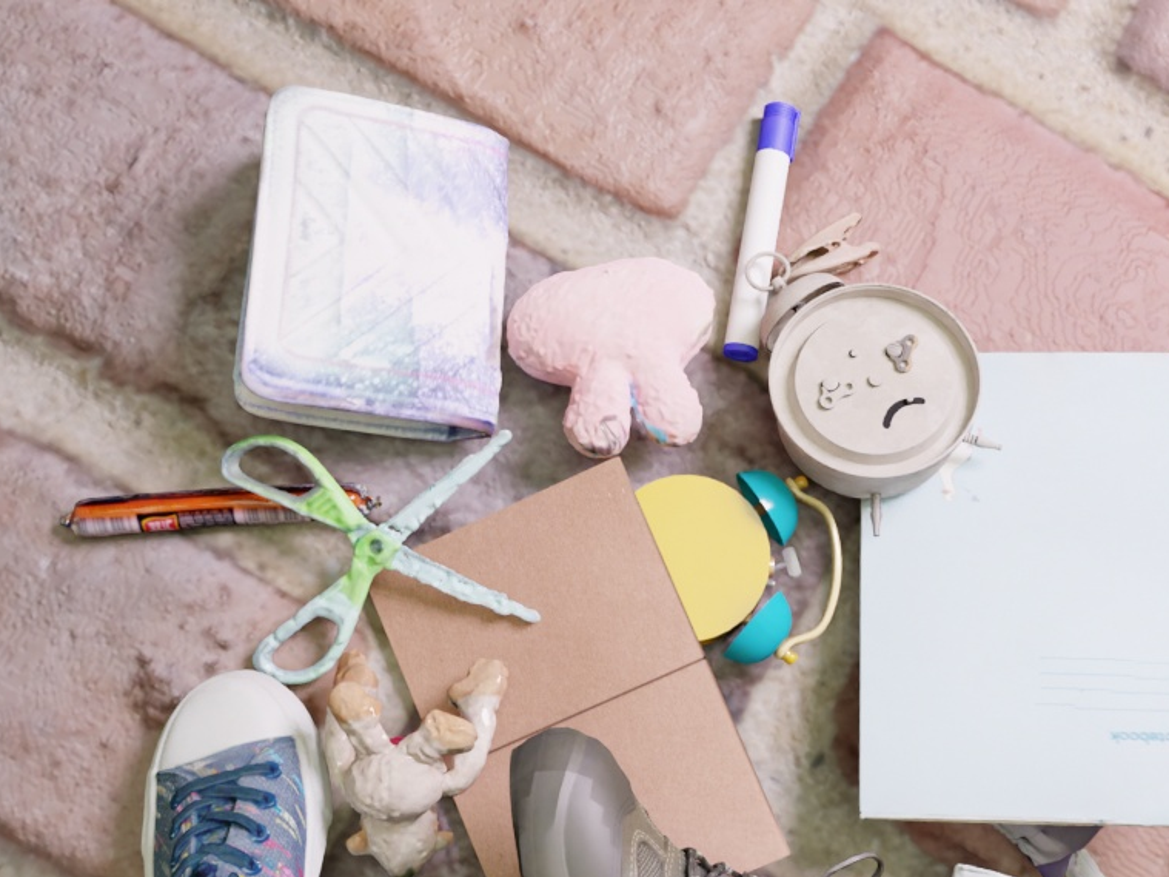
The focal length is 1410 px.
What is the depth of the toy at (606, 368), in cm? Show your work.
Opposite edges: (506, 336), (713, 336)
Physical span ≈ 10.5 cm
Span in pixels = 713 - 506 = 207 px
Depth = focal length · physical span / span in pixels = 1410 · 10.5 / 207 = 71.5 cm
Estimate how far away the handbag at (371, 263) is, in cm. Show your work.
Opposite edges: (371, 99), (371, 433)
Physical span ≈ 16.7 cm
Span in pixels = 433 - 99 = 334 px
Depth = focal length · physical span / span in pixels = 1410 · 16.7 / 334 = 70.5 cm
